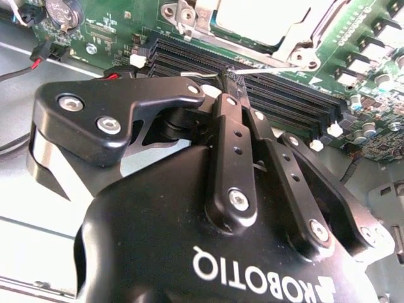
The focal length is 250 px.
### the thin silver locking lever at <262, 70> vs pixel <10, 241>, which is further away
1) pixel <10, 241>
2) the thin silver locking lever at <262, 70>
2

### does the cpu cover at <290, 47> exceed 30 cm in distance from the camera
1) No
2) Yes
1

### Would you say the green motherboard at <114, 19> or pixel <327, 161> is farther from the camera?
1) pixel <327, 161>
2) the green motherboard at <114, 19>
1

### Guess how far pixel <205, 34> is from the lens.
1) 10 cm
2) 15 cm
2

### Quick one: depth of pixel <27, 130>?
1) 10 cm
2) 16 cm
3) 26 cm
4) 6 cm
2

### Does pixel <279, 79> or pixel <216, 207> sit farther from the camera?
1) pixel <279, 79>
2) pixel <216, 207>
1

